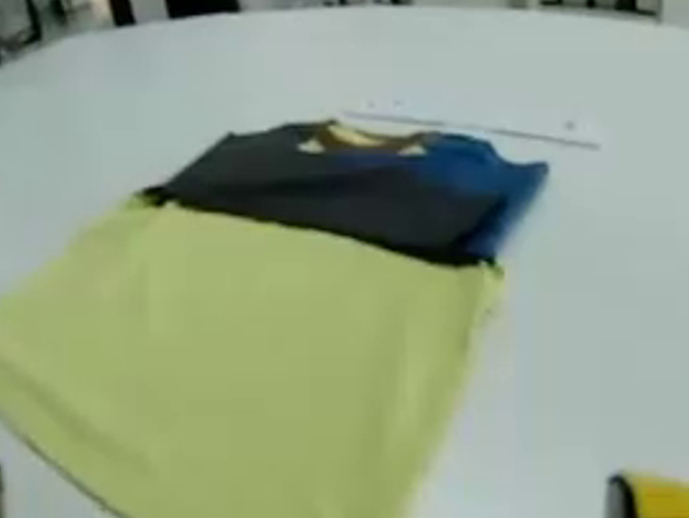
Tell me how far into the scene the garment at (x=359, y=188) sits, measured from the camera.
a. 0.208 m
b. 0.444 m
b
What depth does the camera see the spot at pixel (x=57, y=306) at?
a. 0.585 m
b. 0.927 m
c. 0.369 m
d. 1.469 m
c
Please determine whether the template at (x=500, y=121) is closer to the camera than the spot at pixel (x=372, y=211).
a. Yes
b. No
b
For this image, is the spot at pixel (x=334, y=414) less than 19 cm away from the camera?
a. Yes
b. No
b
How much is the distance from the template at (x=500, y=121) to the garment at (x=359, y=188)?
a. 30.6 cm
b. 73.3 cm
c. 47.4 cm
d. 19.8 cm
d
